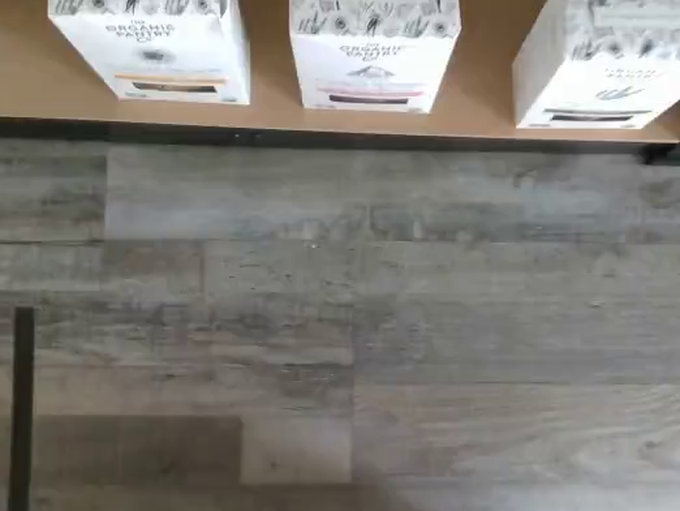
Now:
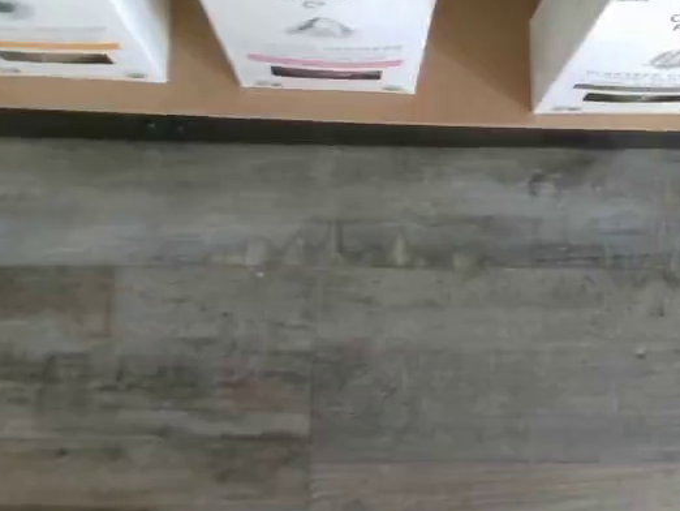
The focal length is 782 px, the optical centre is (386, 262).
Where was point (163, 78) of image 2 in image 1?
[247, 102]
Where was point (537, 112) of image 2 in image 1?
[519, 127]
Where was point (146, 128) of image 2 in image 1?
[232, 137]
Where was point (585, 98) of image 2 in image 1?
[552, 118]
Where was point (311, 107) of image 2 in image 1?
[356, 122]
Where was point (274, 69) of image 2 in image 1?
[331, 97]
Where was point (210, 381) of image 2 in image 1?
[277, 324]
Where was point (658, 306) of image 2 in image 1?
[610, 270]
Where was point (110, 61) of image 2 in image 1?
[214, 91]
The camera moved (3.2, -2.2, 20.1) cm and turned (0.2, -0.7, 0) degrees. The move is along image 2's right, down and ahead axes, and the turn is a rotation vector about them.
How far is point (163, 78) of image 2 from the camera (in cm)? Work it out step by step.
In image 1: (247, 102)
Lens distortion: small
Corrected for the turn = (247, 102) rotated by (-0.2, 0.7, 0) degrees = (257, 105)
Disparity in x = 257 - 163 = 94 px
Pixels from centre = 257 - 386 = -129 px
Depth = (focal length * move right - pixels from centre * move ahead) / disparity = (782 * 3.2 - (-129) * 20.1) / 94 = (2502.4 - (-2592.9)) / 94 = 5095.3 / 94 = 54.2 cm
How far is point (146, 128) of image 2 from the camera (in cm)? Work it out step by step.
In image 1: (232, 137)
Lens distortion: small
Corrected for the turn = (232, 137) rotated by (-0.2, 0.7, 0) degrees = (242, 140)
Disparity in x = 242 - 146 = 96 px
Pixels from centre = 242 - 386 = -144 px
Depth = (focal length * move right - pixels from centre * move ahead) / disparity = (782 * 3.2 - (-144) * 20.1) / 96 = (2502.4 - (-2894.4)) / 96 = 5396.8 / 96 = 56.2 cm
